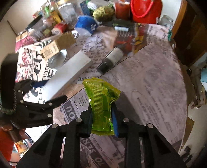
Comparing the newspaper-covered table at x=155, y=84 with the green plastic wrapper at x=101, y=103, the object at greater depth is the newspaper-covered table.
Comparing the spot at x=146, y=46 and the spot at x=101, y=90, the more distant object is the spot at x=146, y=46.
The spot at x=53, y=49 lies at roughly 8.0 inches from the camera.
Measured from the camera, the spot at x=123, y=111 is 5.9 inches away.
